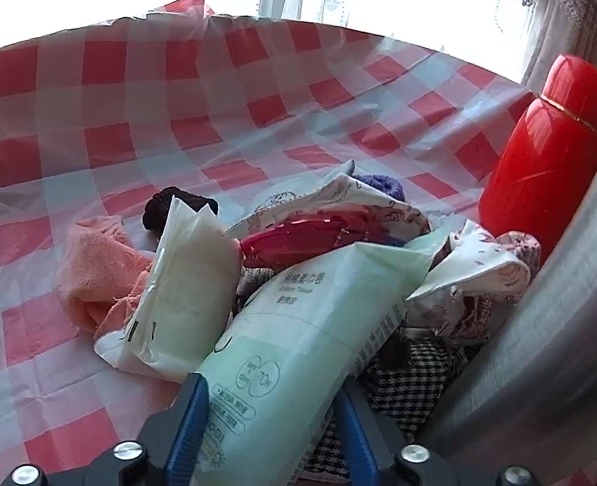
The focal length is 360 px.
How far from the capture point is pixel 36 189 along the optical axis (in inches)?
11.64

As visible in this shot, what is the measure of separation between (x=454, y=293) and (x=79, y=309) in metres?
0.195

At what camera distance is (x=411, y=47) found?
1.775ft

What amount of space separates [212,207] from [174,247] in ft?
0.415

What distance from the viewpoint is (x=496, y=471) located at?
0.285ft

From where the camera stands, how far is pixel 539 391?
0.075 m

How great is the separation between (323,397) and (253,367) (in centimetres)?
2.4

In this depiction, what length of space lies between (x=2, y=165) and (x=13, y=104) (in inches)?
2.86

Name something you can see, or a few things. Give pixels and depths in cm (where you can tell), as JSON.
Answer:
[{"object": "green tissue pack", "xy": [305, 349], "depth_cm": 10.6}, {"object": "steel flask", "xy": [584, 296]}]

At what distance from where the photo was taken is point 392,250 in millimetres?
121

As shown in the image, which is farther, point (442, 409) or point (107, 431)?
point (107, 431)

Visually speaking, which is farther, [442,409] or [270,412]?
[442,409]

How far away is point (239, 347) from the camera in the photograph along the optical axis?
0.119 m

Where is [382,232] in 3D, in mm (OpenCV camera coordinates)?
(33, -5, 139)

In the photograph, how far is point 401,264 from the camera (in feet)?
0.395

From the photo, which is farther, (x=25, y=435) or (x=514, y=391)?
(x=25, y=435)

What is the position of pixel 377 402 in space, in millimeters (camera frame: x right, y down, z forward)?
(32, 62, 130)

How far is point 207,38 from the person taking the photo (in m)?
0.411
